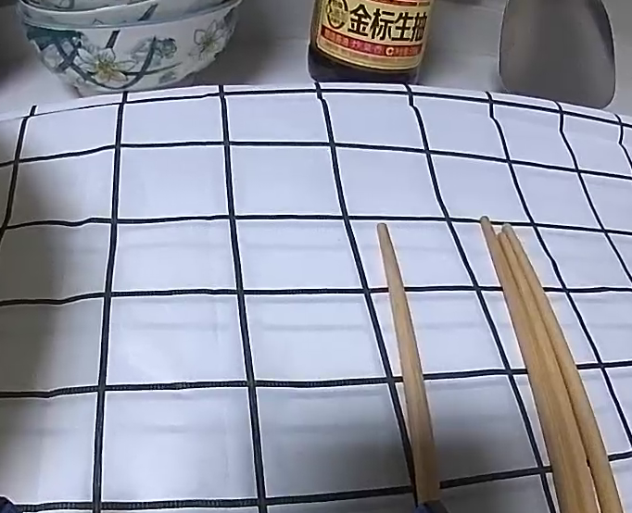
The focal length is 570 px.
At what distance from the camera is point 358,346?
19.5 centimetres

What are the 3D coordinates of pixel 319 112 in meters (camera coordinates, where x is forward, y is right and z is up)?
(0.264, 0.003, 0.068)

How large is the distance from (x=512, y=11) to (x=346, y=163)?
16.7 cm

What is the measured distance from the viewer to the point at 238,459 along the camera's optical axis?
15.7 cm

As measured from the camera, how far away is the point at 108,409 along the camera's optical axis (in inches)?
6.32

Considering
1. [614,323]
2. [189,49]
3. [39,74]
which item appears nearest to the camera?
[614,323]

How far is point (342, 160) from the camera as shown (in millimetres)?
255

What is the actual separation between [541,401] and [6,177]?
0.235 m

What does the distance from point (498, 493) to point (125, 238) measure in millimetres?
163

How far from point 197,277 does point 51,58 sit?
14.1 cm

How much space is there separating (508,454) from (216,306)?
11.2 cm

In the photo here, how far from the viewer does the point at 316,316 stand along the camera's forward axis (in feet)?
0.658

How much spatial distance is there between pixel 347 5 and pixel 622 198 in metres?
0.180

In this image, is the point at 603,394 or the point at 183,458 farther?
the point at 603,394

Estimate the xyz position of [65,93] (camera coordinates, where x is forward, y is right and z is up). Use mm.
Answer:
(290, -136, 97)

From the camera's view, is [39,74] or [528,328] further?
[39,74]

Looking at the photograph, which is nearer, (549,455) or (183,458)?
(183,458)

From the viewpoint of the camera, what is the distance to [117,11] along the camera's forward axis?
0.733 ft

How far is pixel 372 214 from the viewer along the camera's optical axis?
0.243 m

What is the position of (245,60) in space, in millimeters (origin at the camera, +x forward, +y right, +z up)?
(333, -39, 121)

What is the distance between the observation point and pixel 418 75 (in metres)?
0.323

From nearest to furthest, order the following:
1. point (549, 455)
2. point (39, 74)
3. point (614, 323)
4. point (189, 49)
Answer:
point (549, 455) → point (614, 323) → point (189, 49) → point (39, 74)

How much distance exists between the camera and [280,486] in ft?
0.505
